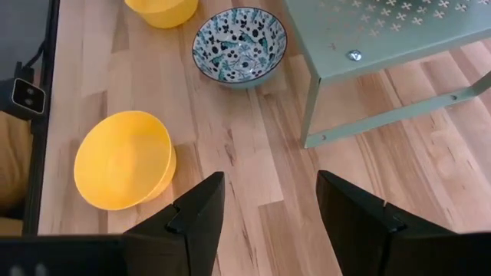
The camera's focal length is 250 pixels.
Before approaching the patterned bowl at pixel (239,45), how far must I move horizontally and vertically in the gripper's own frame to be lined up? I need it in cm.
left by 2.5 centimeters / up by 5.6 centimeters
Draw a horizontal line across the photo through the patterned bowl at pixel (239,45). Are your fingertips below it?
yes
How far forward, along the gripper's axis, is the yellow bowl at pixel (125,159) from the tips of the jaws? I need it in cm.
approximately 20.5 centimeters
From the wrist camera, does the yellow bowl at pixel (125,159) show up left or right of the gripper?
left
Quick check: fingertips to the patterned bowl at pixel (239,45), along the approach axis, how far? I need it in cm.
approximately 28.8 centimeters
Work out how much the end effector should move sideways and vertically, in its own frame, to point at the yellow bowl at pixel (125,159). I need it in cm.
left by 17.8 centimeters / down by 8.8 centimeters
